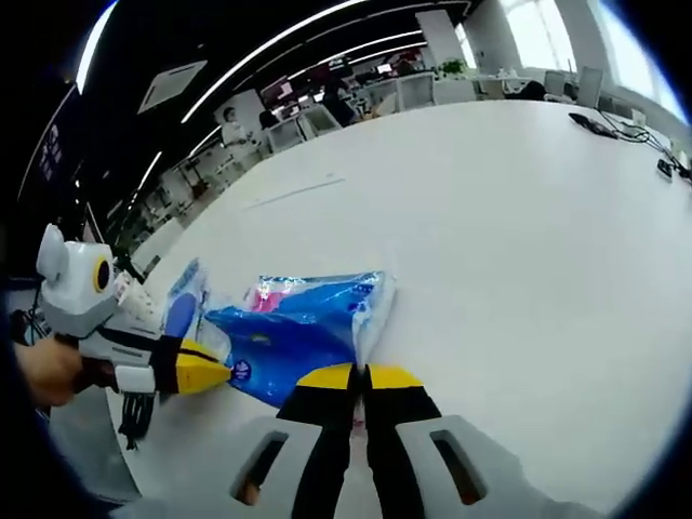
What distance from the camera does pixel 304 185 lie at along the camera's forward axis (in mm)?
425

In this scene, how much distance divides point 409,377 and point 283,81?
3801mm

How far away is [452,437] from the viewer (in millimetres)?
49

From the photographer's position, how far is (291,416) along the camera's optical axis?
62 mm

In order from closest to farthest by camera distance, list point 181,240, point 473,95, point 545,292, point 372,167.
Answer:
point 545,292 → point 372,167 → point 181,240 → point 473,95

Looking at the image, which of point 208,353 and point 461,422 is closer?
point 461,422

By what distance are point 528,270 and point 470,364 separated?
3.22 inches

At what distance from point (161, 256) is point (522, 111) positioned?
2.506 meters

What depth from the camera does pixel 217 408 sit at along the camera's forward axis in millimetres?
138

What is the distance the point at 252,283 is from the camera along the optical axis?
246mm

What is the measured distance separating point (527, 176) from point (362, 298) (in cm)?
24.5

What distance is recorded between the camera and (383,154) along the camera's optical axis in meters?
0.399

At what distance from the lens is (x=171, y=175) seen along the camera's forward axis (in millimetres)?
3706

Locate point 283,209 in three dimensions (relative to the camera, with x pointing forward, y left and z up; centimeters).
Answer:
(37.5, 12.5, 9.5)

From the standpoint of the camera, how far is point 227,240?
0.387 m

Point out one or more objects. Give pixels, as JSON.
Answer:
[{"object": "square ceiling vent", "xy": [171, 81]}]

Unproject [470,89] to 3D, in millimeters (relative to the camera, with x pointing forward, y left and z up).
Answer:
(3225, -2369, 3607)

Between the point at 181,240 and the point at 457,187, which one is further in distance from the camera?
the point at 181,240
